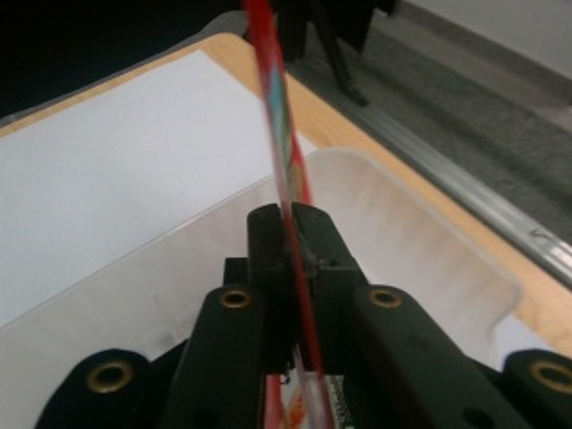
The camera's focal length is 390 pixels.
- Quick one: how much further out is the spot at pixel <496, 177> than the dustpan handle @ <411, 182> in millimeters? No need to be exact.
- Not visible.
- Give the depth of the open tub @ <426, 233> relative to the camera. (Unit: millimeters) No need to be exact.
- About 220 mm.
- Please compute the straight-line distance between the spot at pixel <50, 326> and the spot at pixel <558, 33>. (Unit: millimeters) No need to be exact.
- About 1646 mm.
